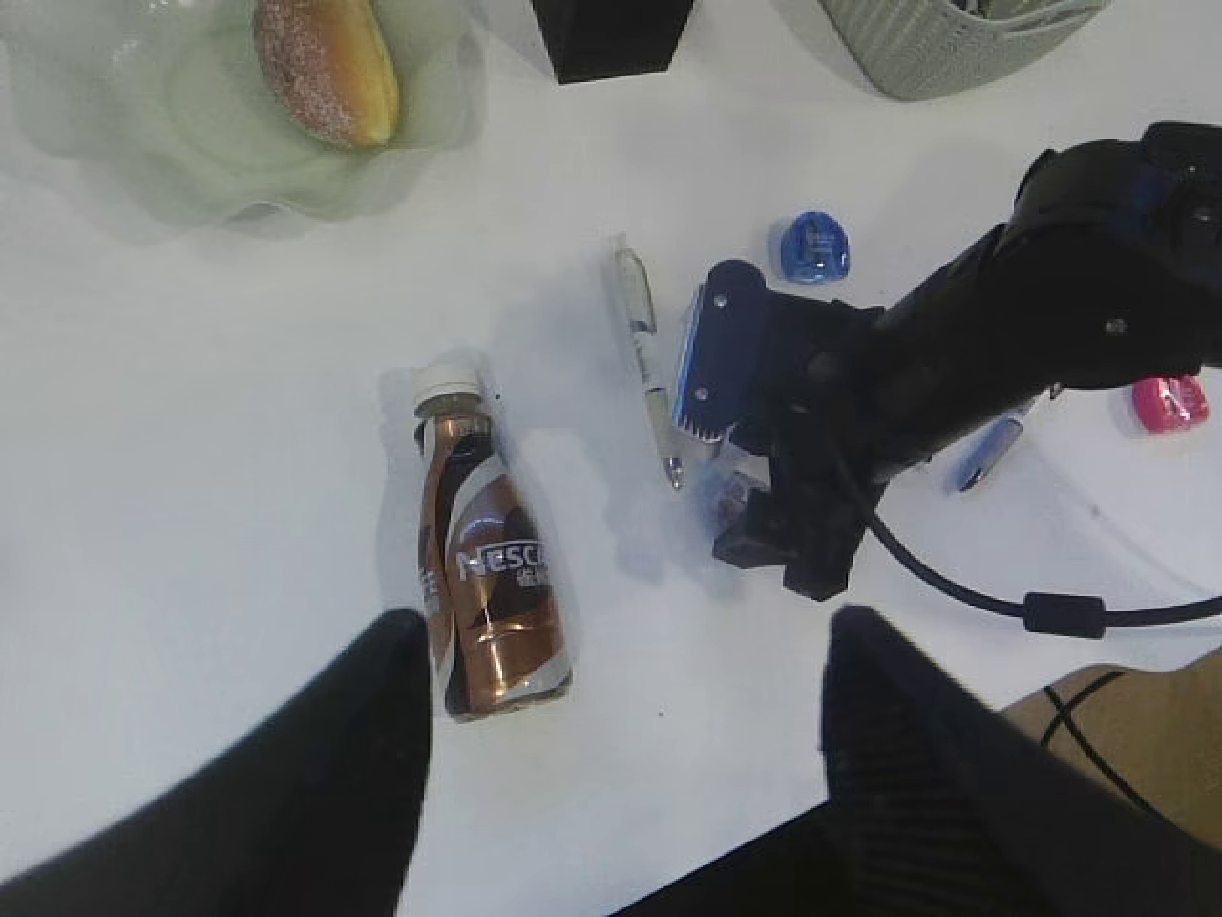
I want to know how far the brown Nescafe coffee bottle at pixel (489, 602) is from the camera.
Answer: about 406 mm
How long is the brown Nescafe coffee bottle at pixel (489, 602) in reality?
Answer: about 165 mm
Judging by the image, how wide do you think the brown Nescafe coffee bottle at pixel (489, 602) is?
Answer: about 52 mm
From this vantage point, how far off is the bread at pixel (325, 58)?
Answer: about 463 mm
